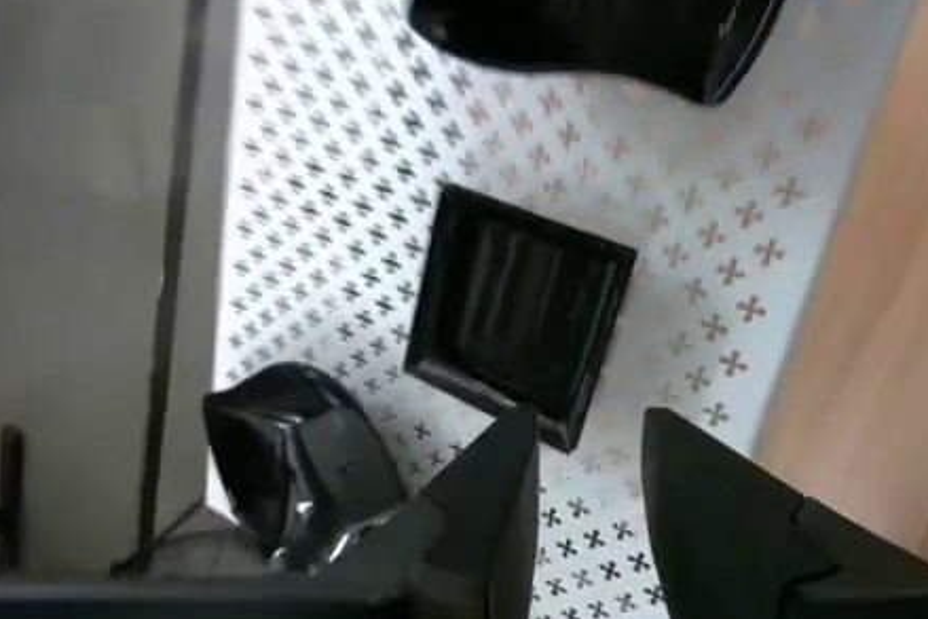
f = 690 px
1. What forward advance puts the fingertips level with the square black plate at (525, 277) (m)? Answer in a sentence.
Looking down the gripper's axis, the fingertips are behind the square black plate at (525, 277) by 0.090 meters.
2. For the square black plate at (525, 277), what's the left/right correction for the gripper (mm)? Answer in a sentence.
The side-to-side move that centers the gripper on the square black plate at (525, 277) is 14 millimeters left.
